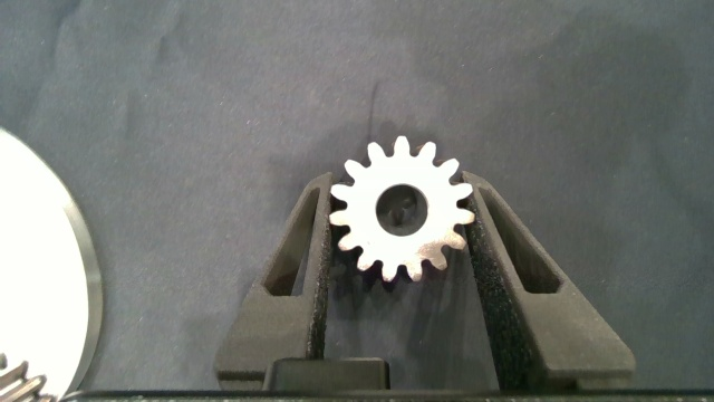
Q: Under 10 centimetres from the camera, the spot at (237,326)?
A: yes
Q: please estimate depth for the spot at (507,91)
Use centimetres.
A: The spot at (507,91) sits about 13 centimetres away.
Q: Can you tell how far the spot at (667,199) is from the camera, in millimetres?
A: The spot at (667,199) sits about 128 millimetres away.
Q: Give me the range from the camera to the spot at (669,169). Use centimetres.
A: Roughly 13 centimetres from the viewpoint.
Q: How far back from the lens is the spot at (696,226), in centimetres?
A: The spot at (696,226) sits about 13 centimetres away.
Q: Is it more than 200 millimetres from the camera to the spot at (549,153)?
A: no
